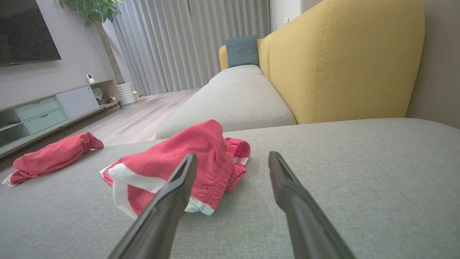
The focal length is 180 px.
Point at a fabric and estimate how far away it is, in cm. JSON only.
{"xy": [38, 163], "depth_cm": 39.7}
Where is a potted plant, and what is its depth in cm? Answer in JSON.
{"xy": [96, 11], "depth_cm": 256.3}
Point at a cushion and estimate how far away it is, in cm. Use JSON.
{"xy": [242, 45], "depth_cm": 256.9}
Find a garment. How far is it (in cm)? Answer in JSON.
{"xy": [138, 175], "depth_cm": 20.1}
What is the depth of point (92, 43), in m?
2.794
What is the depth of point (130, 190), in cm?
21.2
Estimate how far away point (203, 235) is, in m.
0.204
